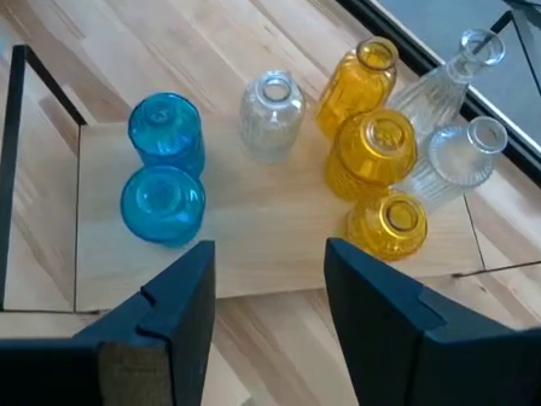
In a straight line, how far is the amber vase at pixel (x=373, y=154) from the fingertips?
roughly 24 cm
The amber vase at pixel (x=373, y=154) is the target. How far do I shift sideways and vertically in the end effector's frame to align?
10 cm right, then 3 cm down
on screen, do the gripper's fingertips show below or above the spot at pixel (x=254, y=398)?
above
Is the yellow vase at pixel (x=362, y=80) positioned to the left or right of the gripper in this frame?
right
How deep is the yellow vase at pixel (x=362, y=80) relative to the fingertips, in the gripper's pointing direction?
roughly 26 cm
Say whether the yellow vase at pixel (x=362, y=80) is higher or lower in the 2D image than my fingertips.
higher
